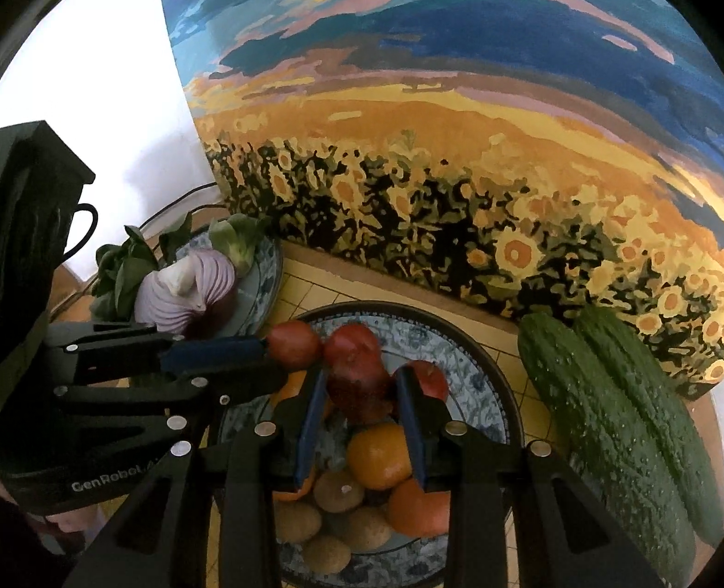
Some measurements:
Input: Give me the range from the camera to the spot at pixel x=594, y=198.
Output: 9.0 cm.
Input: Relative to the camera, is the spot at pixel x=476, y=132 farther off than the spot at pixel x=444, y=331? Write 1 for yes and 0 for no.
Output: 0
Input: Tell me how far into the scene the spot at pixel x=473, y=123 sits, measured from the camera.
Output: 10.2 cm.
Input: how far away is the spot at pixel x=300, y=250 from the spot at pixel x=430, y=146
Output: 15.3 cm.
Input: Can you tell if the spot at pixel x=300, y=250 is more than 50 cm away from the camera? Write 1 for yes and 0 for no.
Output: 0
